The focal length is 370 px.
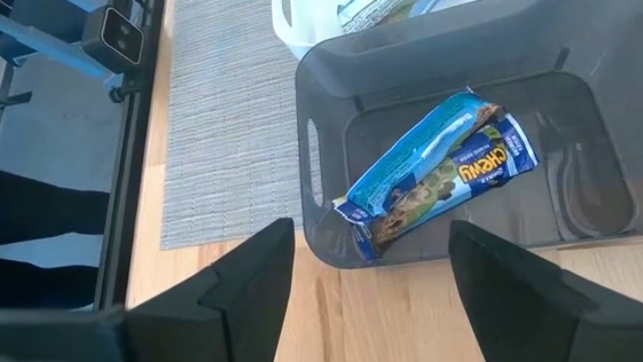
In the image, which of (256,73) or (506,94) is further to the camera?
(256,73)

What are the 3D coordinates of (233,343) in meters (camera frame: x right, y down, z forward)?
(-0.016, 0.029, 0.067)

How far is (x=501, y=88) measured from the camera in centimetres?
26.7

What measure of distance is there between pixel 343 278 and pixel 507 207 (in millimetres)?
120

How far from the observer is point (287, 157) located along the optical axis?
302 millimetres

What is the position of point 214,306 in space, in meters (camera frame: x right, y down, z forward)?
(-0.018, 0.021, 0.062)

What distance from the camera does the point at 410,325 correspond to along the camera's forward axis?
0.239 metres

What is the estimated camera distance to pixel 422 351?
23.2 centimetres

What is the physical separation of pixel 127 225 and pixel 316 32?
234 mm

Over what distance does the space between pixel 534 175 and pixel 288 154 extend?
0.589ft

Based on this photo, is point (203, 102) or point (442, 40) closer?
point (442, 40)

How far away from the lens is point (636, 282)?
0.212m

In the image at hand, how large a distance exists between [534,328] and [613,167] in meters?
0.224

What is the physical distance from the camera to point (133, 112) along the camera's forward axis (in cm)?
35.9

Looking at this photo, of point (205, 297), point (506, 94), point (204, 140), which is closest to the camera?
point (205, 297)

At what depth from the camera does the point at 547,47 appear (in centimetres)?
24.0

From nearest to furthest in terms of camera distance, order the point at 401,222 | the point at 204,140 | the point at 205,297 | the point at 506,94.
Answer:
1. the point at 205,297
2. the point at 401,222
3. the point at 506,94
4. the point at 204,140

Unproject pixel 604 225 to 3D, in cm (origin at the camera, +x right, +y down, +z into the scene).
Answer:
(17.5, 2.7, 22.4)

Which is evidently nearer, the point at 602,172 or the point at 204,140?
the point at 602,172

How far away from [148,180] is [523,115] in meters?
0.309

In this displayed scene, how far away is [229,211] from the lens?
301 millimetres

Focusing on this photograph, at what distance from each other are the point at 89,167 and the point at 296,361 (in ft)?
5.042

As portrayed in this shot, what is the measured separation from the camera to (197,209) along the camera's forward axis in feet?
1.019
